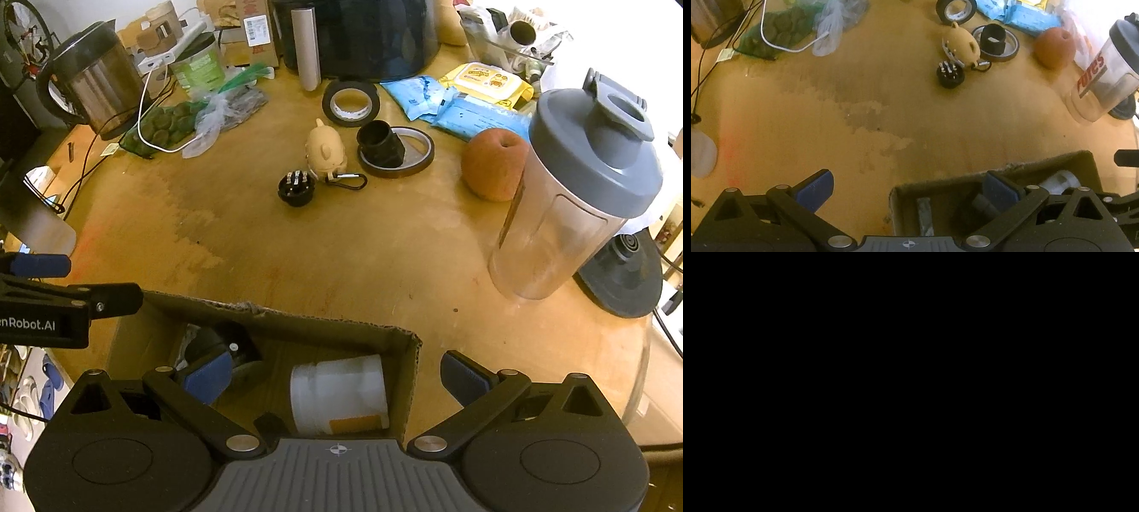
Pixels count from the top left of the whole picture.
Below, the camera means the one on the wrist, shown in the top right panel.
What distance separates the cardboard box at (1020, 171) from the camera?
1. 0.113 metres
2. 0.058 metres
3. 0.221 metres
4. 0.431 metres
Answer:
3
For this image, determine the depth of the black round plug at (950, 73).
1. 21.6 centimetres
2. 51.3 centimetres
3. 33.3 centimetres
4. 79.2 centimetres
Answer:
3
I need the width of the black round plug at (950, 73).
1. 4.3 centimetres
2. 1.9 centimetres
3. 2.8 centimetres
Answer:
1
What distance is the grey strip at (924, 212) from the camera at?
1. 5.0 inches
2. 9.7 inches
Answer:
2
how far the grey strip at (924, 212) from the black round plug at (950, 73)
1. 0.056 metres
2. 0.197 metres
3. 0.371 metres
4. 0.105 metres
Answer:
2
